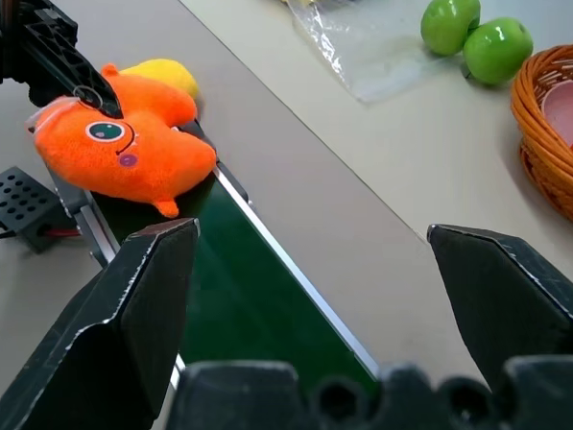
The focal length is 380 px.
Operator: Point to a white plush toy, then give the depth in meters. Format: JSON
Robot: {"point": null, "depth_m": null}
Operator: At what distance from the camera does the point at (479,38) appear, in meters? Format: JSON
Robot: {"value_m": 0.437}
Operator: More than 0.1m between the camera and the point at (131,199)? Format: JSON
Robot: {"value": true}
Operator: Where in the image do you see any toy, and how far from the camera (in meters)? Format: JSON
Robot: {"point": [130, 150], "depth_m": 0.219}
